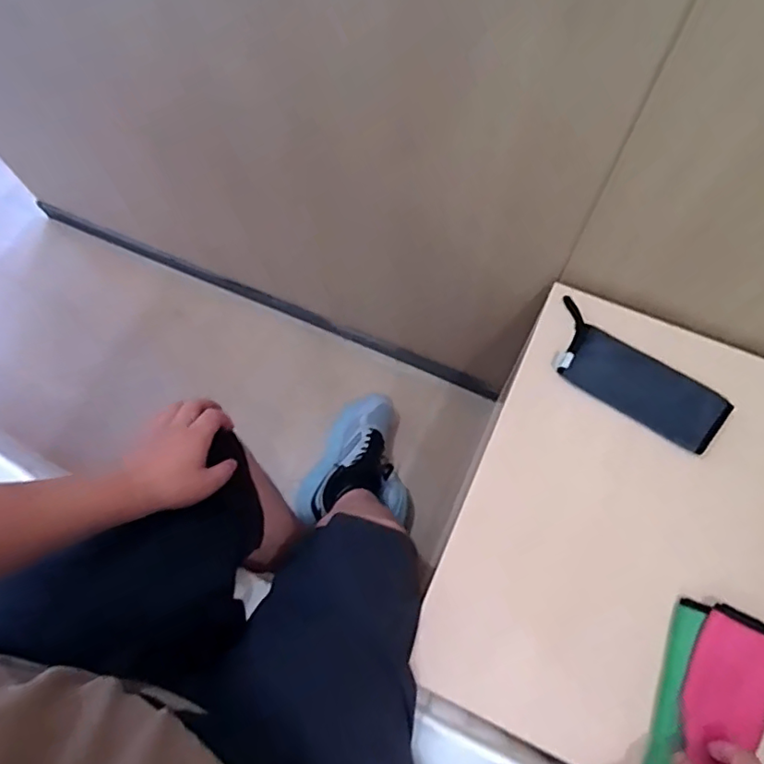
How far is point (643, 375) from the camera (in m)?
0.66
